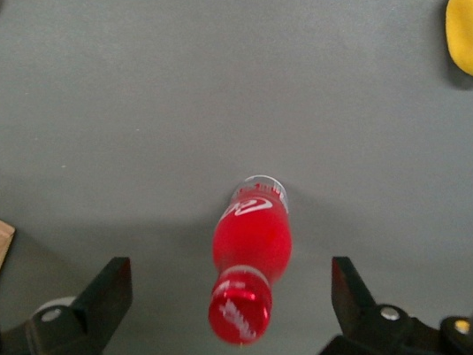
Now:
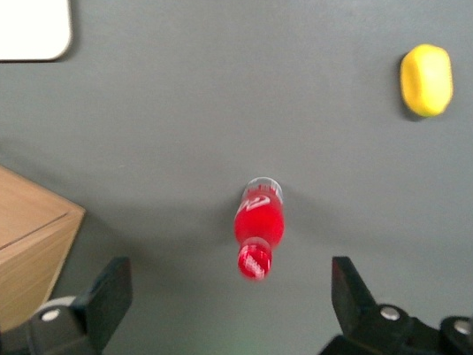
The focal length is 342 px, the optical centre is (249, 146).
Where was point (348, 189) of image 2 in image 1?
[377, 188]
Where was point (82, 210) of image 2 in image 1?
[10, 229]
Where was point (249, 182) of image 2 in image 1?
[243, 181]
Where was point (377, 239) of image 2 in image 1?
[420, 257]
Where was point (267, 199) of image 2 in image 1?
[267, 203]
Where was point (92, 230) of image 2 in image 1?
[26, 257]
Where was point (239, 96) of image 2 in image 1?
[221, 63]
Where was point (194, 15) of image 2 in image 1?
out of view
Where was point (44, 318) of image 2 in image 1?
on the gripper
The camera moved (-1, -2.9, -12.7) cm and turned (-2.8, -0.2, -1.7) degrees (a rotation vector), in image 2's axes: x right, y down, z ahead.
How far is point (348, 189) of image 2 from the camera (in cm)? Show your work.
In image 1: (377, 188)
Lens distortion: small
With the camera's turn undone = (377, 188) rotated by (2.8, 0.2, 1.7) degrees = (377, 175)
Parallax in x = 377 − 348 = 29 px
Pixels from centre = 377 − 249 = 128 px
Depth = (focal length × move right − pixels from centre × move ahead) / parallax = (342 × (-1) − 128 × (-12.7)) / 29 = (-342 − (-1625.6)) / 29 = 1283.6 / 29 = 44.3 cm
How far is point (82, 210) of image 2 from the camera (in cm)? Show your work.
In image 1: (10, 229)
Lens distortion: small
With the camera's turn undone = (10, 229) rotated by (2.8, 0.2, 1.7) degrees = (12, 204)
Parallax in x = 12 − 82 = -70 px
Pixels from centre = 12 − 249 = -237 px
Depth = (focal length × move right − pixels from centre × move ahead) / parallax = (342 × (-1) − (-237) × (-12.7)) / (-70) = (-342 − 3009.9) / (-70) = -3351.9 / (-70) = 47.9 cm
